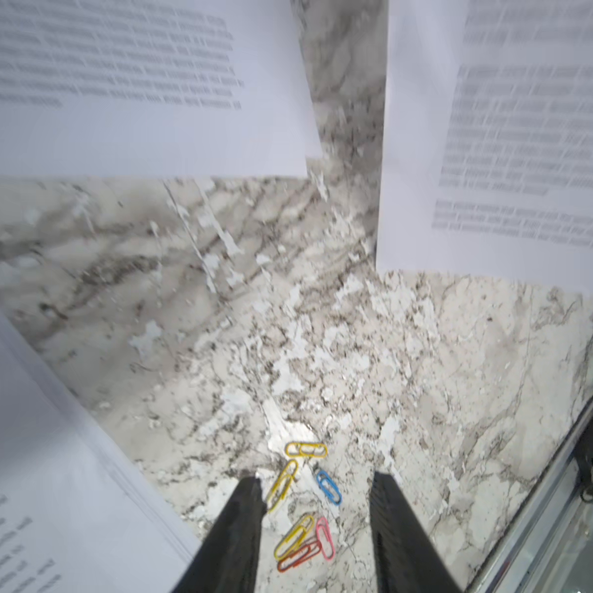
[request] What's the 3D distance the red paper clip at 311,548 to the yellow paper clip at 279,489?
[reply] A straight line from the red paper clip at 311,548 to the yellow paper clip at 279,489 would be 4.0 cm long.
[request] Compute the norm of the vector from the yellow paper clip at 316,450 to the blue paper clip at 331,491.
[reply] The distance separating the yellow paper clip at 316,450 and the blue paper clip at 331,491 is roughly 2.7 cm.
